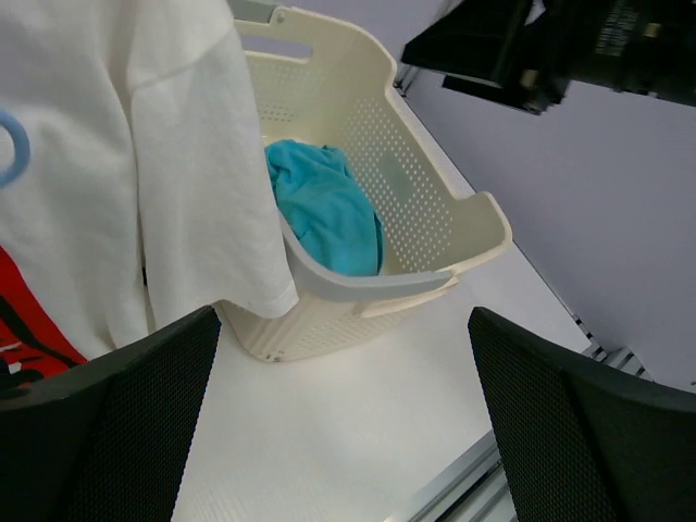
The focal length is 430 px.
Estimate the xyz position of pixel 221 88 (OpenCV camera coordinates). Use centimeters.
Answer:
(-5.0, -6.8, 16.3)

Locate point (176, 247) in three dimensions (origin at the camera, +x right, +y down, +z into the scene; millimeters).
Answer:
(-86, -9, 211)

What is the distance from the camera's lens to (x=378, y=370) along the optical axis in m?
0.508

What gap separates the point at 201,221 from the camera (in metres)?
0.211

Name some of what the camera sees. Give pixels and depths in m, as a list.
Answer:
- white t-shirt (131, 163): 0.166 m
- basket (457, 218): 0.491 m

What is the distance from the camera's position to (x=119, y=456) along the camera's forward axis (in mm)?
87

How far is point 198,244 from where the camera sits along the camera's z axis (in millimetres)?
223

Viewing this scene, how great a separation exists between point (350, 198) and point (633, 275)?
0.567 m

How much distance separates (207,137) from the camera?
0.175 metres

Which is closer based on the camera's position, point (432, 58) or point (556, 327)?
point (432, 58)

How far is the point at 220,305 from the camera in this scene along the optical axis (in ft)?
1.439

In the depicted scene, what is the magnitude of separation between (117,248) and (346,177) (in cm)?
33.2

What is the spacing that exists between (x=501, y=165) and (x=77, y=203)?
2.768ft

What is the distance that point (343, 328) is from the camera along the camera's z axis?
1.347ft

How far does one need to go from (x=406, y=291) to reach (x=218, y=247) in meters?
0.165

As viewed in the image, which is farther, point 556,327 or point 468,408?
point 556,327

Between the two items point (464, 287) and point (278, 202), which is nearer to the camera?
point (278, 202)

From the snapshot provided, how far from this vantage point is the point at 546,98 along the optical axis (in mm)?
295
